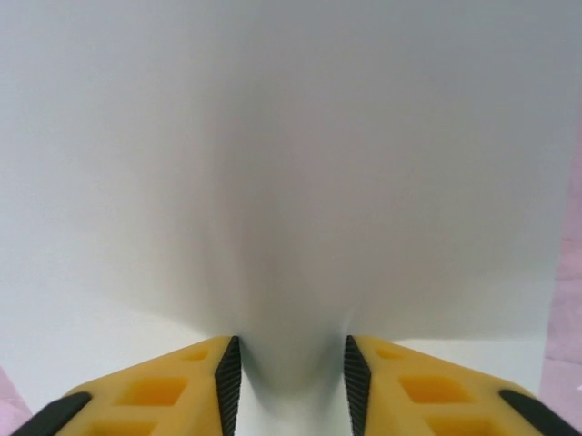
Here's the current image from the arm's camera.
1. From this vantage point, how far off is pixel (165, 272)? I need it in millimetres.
101
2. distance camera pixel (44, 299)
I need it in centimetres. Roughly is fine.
11
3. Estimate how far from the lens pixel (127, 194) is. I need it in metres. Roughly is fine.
0.09
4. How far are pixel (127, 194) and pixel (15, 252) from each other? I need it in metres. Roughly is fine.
0.04
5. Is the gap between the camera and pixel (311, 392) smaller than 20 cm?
Yes.
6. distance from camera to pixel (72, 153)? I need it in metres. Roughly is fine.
0.09
